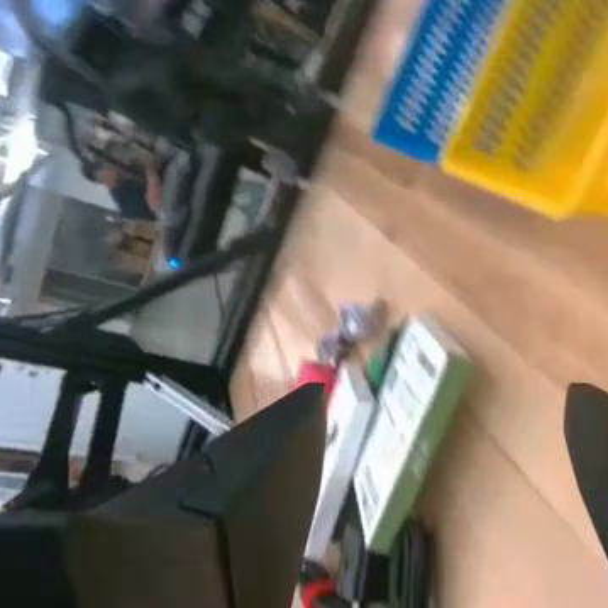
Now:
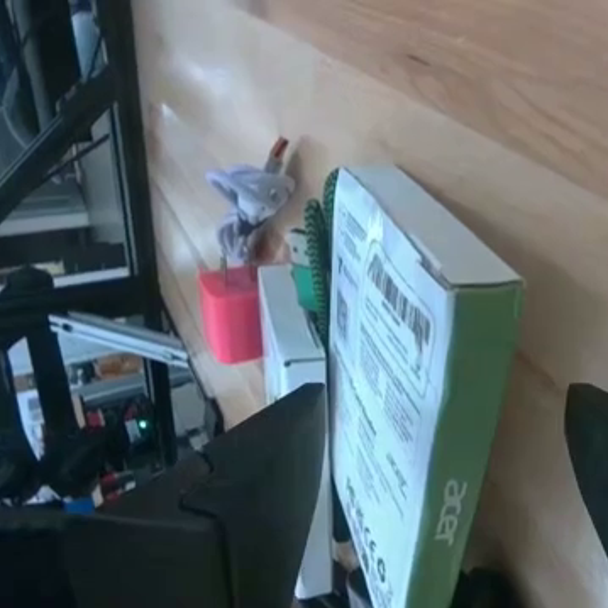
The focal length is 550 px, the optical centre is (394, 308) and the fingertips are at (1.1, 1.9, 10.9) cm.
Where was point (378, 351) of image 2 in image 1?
[411, 390]
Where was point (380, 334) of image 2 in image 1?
[414, 382]
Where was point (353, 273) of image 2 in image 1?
[407, 358]
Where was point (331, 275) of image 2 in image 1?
[391, 362]
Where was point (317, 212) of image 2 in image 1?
[394, 333]
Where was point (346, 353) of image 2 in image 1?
[389, 397]
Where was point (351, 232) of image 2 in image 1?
[411, 340]
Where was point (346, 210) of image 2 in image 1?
[410, 331]
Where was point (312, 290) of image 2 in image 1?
[377, 371]
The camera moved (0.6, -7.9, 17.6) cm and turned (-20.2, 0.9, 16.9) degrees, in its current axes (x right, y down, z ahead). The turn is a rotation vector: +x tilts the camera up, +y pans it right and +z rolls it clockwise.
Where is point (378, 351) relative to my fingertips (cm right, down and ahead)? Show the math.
Match in image 1: (411, 390)
Lens distortion: small
With the camera's turn undone = (411, 390) rotated by (20.2, -0.9, -16.9) degrees = (397, 189)
Parallax in y = 189 - 351 = -162 px
Pixels from centre = 189 - 308 = -119 px
Depth = (focal length * move down - pixels from centre * move ahead) / parallax = (550 * (-7.9) - (-119) * 17.6) / (-162) = (-4345 - (-2094.4)) / (-162) = -2250.6 / (-162) = 13.9 cm
Right of the camera = (x - centre x) * depth / focal length = (378 - 394) * 13.9 / 550 = -0.4 cm
Down from the camera = (y - centre y) * depth / focal length = (351 - 308) * 13.9 / 550 = 1.1 cm
Offset = (right, down, depth) - fingertips = (-0.4, 1.1, 13.9) - (1.1, 1.9, 10.9) = (-1.5, -0.8, 3.0) cm
Between the fingers? no
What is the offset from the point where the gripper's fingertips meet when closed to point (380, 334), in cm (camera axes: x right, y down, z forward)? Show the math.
Match in image 1: (414, 382)
Lens distortion: small
With the camera's turn undone = (414, 382) rotated by (20.2, -0.9, -16.9) degrees = (398, 181)
Parallax in y = 181 - 334 = -153 px
Pixels from centre = 181 - 308 = -127 px
Depth = (focal length * move down - pixels from centre * move ahead) / parallax = (550 * (-7.9) - (-127) * 17.6) / (-153) = (-4345 - (-2235.2)) / (-153) = -2109.8 / (-153) = 13.8 cm
Right of the camera = (x - centre x) * depth / focal length = (380 - 394) * 13.8 / 550 = -0.4 cm
Down from the camera = (y - centre y) * depth / focal length = (334 - 308) * 13.8 / 550 = 0.7 cm
Offset = (right, down, depth) - fingertips = (-0.4, 0.7, 13.8) - (1.1, 1.9, 10.9) = (-1.5, -1.2, 2.9) cm
Between the fingers? no
